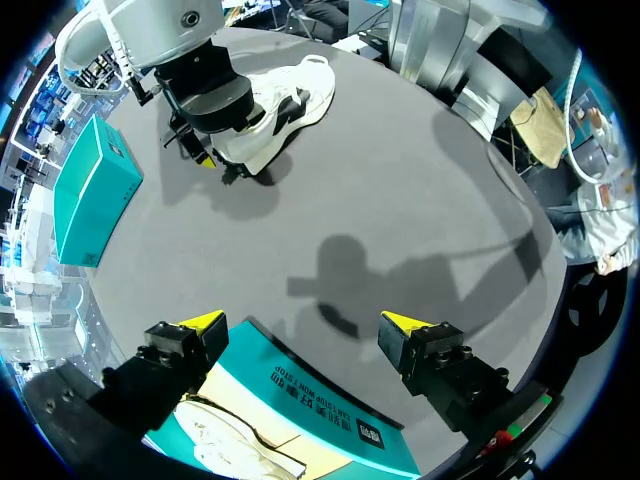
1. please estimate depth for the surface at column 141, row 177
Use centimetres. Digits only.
36.0
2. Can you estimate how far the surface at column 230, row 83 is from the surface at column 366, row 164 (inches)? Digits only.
9.9
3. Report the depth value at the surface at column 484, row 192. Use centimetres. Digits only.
31.7
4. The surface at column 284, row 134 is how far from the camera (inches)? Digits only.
12.9
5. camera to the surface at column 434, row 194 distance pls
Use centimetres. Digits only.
32.3
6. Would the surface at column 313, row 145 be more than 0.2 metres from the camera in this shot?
yes
